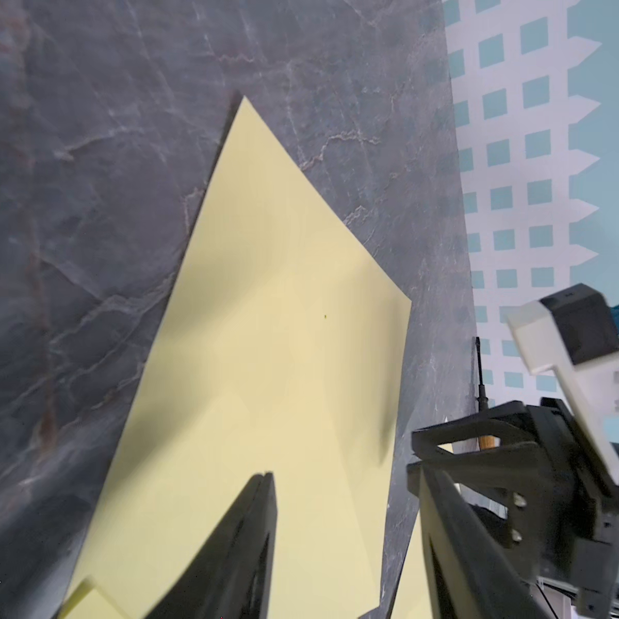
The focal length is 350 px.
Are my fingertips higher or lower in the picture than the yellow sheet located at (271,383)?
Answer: lower
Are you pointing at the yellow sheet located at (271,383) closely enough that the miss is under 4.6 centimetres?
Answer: yep
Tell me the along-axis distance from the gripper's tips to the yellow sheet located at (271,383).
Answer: 4.9 centimetres
